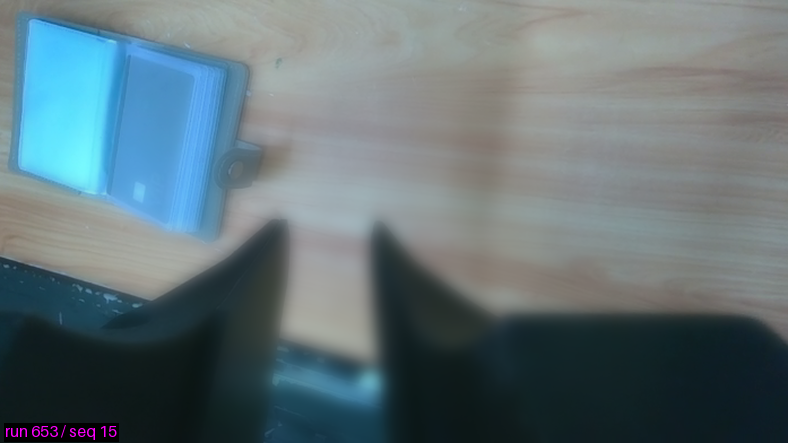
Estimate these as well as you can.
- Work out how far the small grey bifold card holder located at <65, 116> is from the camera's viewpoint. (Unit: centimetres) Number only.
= 29.6
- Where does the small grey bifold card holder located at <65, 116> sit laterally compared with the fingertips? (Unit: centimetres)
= left by 16.6
